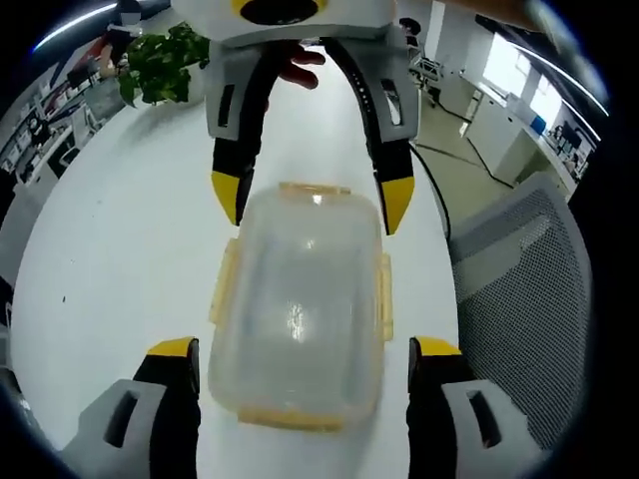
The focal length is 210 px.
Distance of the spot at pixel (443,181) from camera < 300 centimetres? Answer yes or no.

Yes.

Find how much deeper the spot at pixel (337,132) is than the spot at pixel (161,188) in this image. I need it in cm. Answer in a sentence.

The front-to-back separation from the spot at pixel (161,188) back to the spot at pixel (337,132) is 7.1 centimetres.

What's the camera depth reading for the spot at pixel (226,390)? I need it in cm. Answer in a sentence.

In this image, the depth of the spot at pixel (226,390) is roughly 15.0 centimetres.

